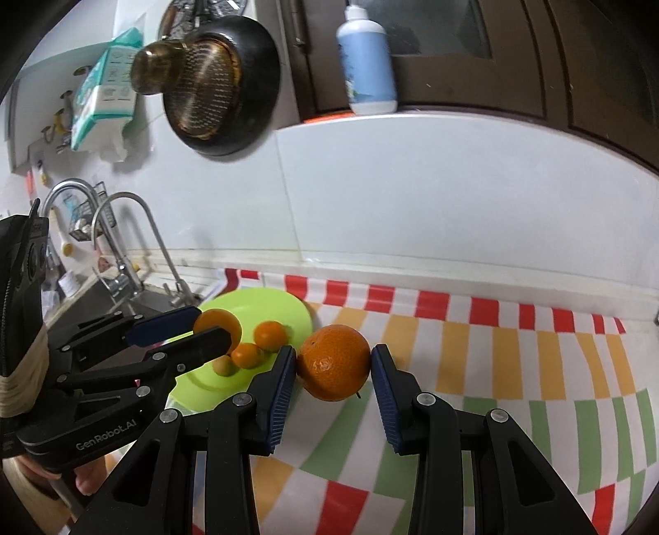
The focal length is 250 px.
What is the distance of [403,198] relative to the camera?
0.939 feet

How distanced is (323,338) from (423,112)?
0.927 feet

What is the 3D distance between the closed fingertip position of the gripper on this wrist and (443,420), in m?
0.073

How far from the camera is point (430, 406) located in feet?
0.236

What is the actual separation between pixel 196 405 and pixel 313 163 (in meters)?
0.320

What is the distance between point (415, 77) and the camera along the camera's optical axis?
23.8 centimetres

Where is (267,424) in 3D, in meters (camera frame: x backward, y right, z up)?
(-0.070, -0.021, -0.044)

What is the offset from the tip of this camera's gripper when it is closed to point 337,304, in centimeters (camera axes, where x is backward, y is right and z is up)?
(-23.4, 0.5, 0.6)

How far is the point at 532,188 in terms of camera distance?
213mm

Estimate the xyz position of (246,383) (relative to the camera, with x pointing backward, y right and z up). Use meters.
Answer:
(-0.258, -0.097, -0.112)

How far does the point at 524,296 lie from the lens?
0.274m

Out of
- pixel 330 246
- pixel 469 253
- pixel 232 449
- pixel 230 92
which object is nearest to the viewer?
pixel 232 449

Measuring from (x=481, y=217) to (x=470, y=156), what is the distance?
0.247 ft

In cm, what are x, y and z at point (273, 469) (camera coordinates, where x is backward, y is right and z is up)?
(-18.0, -5.4, -16.8)

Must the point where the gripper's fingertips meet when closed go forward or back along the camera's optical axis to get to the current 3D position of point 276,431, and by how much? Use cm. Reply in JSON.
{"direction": "back", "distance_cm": 5.6}

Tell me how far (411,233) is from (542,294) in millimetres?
209

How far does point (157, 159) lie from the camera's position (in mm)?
370

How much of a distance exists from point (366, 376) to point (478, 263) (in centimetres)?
26.0

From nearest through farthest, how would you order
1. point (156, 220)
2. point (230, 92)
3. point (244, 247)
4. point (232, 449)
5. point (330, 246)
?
point (232, 449)
point (230, 92)
point (330, 246)
point (244, 247)
point (156, 220)

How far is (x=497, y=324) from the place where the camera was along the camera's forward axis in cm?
27.9

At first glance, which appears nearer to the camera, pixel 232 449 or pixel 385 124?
pixel 232 449

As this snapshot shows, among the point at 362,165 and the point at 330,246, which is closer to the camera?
the point at 362,165

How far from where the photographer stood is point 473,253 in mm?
291

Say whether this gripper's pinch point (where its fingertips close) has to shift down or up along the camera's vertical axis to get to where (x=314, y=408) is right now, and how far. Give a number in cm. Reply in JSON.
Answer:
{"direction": "down", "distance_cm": 8.9}

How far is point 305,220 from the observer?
0.353 m

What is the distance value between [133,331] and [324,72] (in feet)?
1.243

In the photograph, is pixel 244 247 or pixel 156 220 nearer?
pixel 244 247
